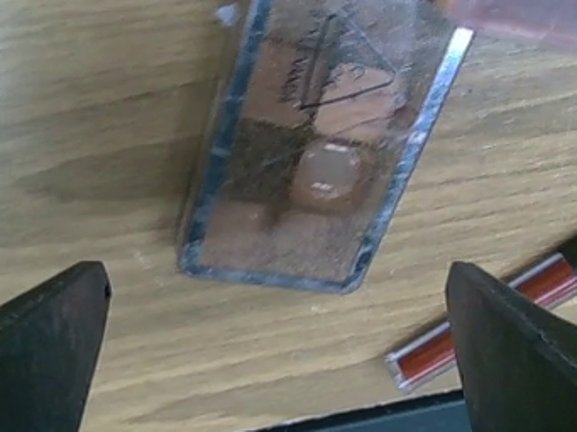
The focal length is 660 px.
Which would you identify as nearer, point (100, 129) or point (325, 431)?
point (100, 129)

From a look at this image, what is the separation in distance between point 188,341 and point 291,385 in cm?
4.2

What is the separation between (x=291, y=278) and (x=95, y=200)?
5.5 centimetres

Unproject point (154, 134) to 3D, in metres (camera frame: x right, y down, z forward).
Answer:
(-0.032, -0.020, 0.159)

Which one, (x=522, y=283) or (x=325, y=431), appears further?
(x=325, y=431)

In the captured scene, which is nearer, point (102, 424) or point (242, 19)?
point (242, 19)

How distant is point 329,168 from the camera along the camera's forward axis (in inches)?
6.39

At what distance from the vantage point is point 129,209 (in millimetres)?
170

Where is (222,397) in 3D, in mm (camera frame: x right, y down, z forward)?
(-22, 59, 219)

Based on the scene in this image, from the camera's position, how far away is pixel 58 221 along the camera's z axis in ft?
0.55

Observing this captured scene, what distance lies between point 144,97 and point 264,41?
32 mm

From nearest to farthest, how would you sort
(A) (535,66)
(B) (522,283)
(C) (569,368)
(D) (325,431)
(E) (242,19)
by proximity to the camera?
(C) (569,368) → (E) (242,19) → (A) (535,66) → (B) (522,283) → (D) (325,431)

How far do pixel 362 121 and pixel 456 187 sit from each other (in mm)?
44

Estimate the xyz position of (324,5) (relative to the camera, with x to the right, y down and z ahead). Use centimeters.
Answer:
(0.7, -4.4, 13.8)

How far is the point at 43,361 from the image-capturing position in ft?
0.38

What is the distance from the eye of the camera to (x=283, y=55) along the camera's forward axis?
14.3 cm

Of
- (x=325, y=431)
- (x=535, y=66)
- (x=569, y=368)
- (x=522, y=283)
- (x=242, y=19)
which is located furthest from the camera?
(x=325, y=431)

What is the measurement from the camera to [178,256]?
17.0cm

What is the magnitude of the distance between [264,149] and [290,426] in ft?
0.41

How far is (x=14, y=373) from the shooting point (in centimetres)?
10.4

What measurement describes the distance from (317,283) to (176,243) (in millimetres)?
39

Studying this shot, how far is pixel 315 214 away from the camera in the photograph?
169mm

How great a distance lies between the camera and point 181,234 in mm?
166
